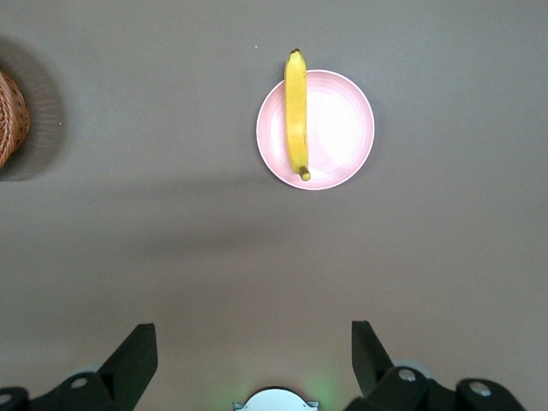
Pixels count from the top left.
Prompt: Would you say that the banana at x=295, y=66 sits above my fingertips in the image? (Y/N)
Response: Y

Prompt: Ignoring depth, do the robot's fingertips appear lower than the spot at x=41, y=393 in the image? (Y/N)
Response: N

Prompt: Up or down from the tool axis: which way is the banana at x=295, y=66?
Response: up

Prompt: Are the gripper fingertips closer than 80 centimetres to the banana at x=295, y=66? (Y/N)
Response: Y

